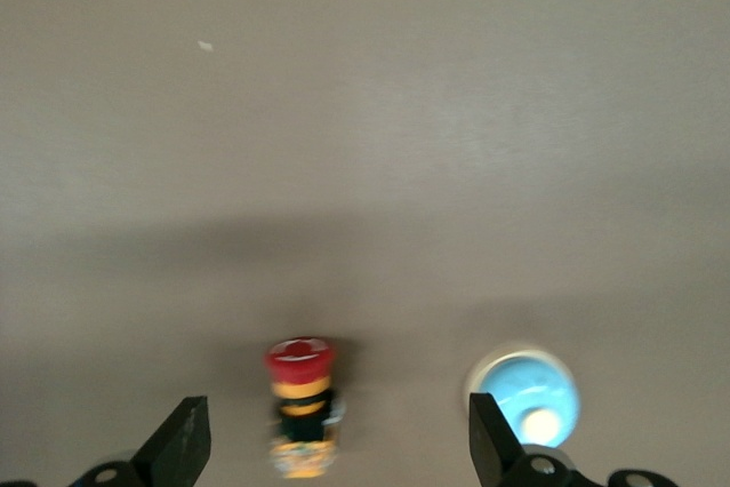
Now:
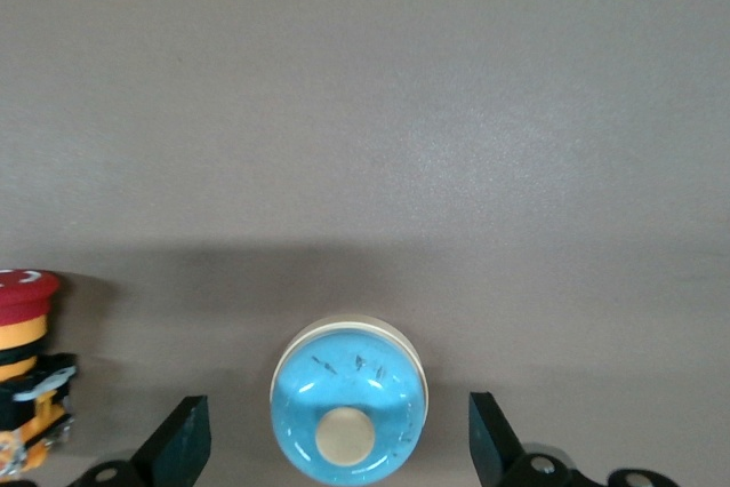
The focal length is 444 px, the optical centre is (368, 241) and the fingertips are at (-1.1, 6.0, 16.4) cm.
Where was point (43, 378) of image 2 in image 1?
[332, 409]
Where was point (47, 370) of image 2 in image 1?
[333, 404]
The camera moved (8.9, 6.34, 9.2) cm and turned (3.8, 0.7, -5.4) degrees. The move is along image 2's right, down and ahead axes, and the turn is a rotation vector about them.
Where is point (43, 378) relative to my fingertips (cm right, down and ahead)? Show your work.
In image 1: (332, 409)
Lens distortion: small
Without the rotation = (332, 409) rotated by (-3.8, -0.7, 5.4) degrees = (308, 439)
Disparity in x = 308 - 43 = 265 px
Pixels from centre = 308 - 368 = -60 px
Depth = (focal length · move right - pixels from centre · move ahead) / disparity = (444 · 8.9 - (-60) · 9.2) / 265 = (3951.6 - (-552)) / 265 = 4503.6 / 265 = 17.0 cm
Right of the camera ≈ -12.6 cm
Down from the camera ≈ 5.3 cm
Offset = (right, down, depth) - fingertips = (-12.6, 5.3, 17.0) - (-1.1, 6.0, 16.4) = (-11.5, -0.7, 0.6) cm
Between the fingers? no
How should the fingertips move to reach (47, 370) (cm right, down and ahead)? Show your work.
In image 1: (333, 404)
Lens distortion: small
Without the rotation = (333, 404) rotated by (-3.8, -0.7, 5.4) degrees = (309, 434)
Disparity in x = 309 - 47 = 262 px
Pixels from centre = 309 - 368 = -59 px
Depth = (focal length · move right - pixels from centre · move ahead) / disparity = (444 · 8.9 - (-59) · 9.2) / 262 = (3951.6 - (-542.8)) / 262 = 4494.4 / 262 = 17.2 cm
Right of the camera = (x - centre x) · depth / focal length = (47 - 368) · 17.2 / 444 = -12.4 cm
Down from the camera = (y - centre y) · depth / focal length = (370 - 241) · 17.2 / 444 = 5.0 cm
Offset = (right, down, depth) - fingertips = (-12.4, 5.0, 17.2) - (-1.1, 6.0, 16.4) = (-11.3, -1.0, 0.8) cm
Between the fingers? no
